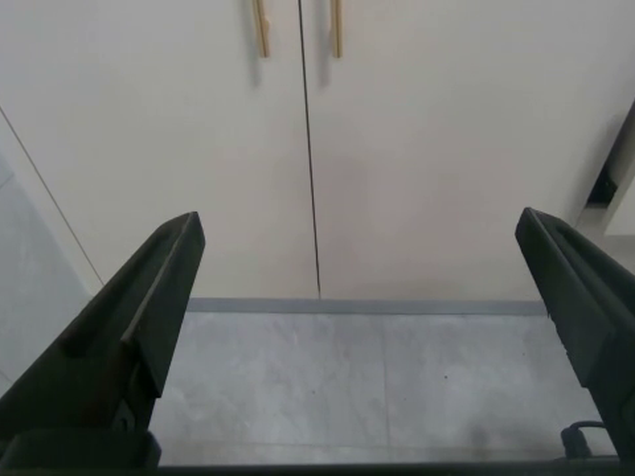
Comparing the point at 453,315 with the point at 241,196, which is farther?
the point at 453,315

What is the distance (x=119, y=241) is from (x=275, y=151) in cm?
34.3

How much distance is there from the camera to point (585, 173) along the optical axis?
595mm

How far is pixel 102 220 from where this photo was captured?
723 mm

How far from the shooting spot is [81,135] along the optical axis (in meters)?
0.62

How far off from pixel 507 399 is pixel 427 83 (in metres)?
0.59

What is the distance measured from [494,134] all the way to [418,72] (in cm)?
13.7

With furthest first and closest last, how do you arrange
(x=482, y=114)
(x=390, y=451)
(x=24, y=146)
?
(x=390, y=451) > (x=24, y=146) > (x=482, y=114)

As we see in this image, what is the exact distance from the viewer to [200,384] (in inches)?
32.86

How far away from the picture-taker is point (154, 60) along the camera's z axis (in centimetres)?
53.5

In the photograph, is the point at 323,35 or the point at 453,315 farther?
the point at 453,315

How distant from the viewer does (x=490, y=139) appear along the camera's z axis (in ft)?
1.88

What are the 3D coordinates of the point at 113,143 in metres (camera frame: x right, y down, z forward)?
(-0.289, -0.134, 0.620)

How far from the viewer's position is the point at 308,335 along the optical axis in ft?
2.96

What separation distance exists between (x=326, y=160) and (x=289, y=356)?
1.432ft

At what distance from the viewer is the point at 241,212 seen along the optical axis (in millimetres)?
689

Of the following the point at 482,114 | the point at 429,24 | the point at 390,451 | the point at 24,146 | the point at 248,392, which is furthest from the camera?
the point at 248,392

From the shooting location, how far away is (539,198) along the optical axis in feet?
2.07

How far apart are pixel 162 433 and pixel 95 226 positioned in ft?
1.25

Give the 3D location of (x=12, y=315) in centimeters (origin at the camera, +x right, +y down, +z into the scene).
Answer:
(-47.8, 12.2, 68.3)

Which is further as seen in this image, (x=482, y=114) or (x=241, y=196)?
(x=241, y=196)

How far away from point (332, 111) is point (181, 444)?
2.022 feet

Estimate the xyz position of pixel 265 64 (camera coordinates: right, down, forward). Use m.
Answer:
(-0.063, -0.211, 0.527)
